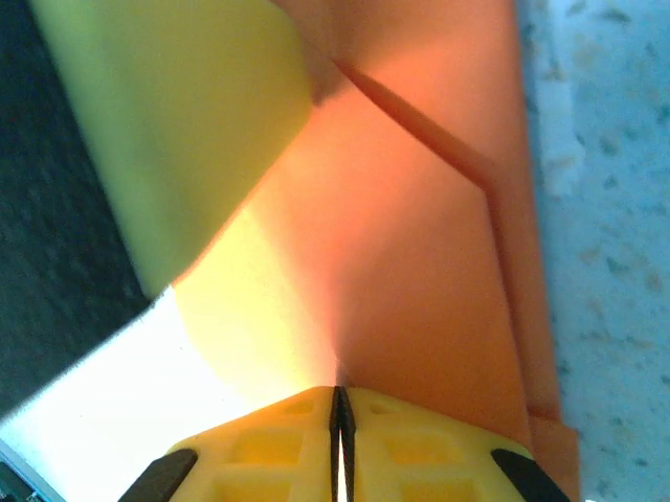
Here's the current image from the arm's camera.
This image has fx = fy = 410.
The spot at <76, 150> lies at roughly 32 millimeters from the camera.
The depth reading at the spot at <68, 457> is 256 millimeters.
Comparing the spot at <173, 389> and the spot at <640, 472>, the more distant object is the spot at <173, 389>.
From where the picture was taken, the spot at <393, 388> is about 81 millimeters away.
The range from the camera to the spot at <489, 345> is 66 millimeters.
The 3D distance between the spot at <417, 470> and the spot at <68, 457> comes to 286 millimeters.
